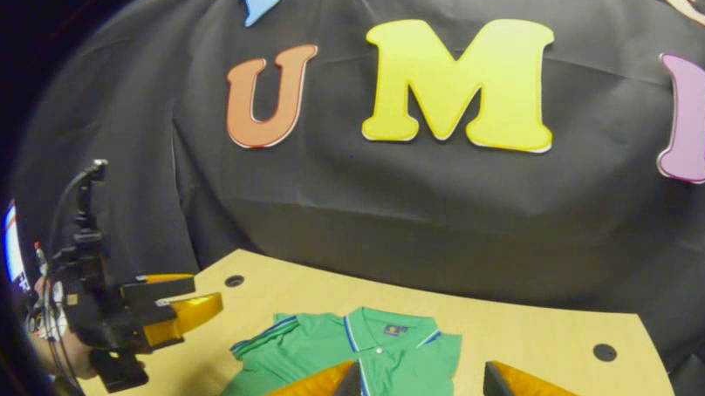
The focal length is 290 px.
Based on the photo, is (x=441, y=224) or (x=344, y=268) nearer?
(x=441, y=224)

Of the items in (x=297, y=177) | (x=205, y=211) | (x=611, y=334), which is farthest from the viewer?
(x=205, y=211)

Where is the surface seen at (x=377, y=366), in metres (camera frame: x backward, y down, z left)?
(-0.341, 0.278, -0.024)

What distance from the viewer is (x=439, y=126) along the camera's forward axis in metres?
0.46

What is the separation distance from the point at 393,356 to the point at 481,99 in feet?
1.65

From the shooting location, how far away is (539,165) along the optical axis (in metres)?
0.39

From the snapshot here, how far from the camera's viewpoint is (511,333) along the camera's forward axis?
15.00 inches

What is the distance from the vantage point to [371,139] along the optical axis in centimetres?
52.9

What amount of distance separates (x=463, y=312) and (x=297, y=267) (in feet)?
1.40

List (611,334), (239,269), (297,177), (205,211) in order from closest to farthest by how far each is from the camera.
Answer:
(611,334) < (297,177) < (239,269) < (205,211)

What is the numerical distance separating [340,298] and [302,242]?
19.8 cm

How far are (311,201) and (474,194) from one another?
1.137 ft

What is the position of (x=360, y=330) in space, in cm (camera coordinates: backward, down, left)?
(-44.4, 26.1, -0.5)

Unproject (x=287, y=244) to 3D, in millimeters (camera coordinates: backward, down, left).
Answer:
(-709, 131, 173)

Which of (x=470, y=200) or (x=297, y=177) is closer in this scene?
(x=470, y=200)

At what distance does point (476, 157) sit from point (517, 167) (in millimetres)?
74

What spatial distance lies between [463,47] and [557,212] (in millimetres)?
380

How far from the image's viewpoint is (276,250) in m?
0.74

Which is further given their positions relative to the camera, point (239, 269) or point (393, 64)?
point (239, 269)

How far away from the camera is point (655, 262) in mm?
284

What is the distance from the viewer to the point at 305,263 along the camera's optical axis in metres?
0.70

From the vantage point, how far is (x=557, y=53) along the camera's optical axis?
0.33m

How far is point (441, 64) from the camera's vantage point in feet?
1.43
